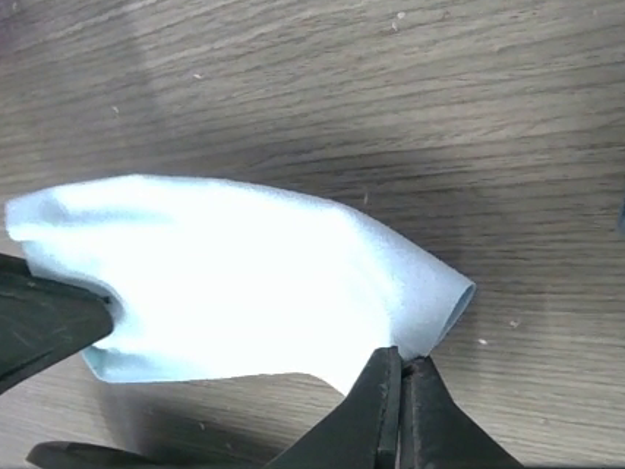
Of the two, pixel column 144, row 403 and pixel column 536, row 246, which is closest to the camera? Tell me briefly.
Pixel column 536, row 246, it seems.
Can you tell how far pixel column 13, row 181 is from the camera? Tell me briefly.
0.291 m.
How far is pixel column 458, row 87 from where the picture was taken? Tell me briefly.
Maybe 0.150 m.
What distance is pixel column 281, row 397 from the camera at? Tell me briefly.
I'd estimate 0.233 m.
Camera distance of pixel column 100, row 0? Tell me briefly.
Its depth is about 0.218 m.
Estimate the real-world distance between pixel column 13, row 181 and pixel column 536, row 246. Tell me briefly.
roughly 0.230 m
